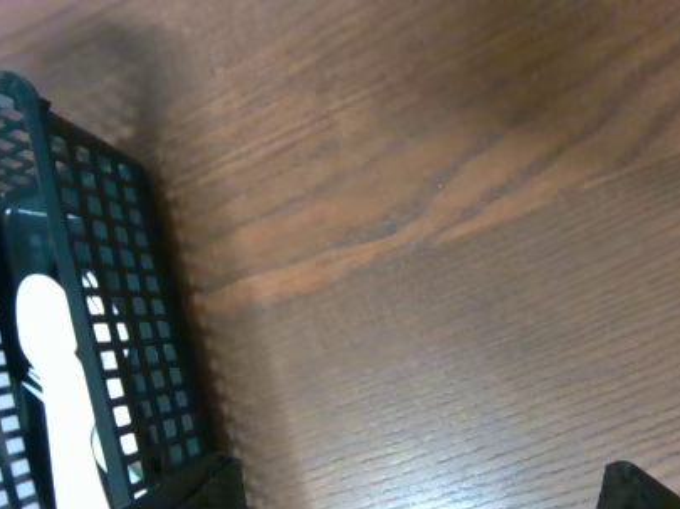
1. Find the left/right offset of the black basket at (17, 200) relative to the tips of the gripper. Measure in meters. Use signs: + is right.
-0.233
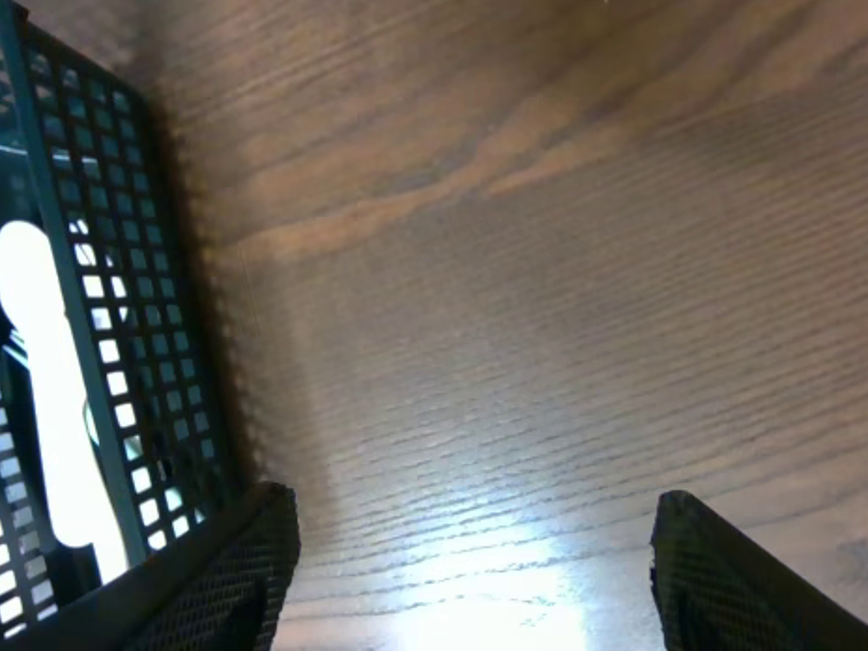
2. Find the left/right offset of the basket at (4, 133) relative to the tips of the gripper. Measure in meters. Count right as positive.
-0.231
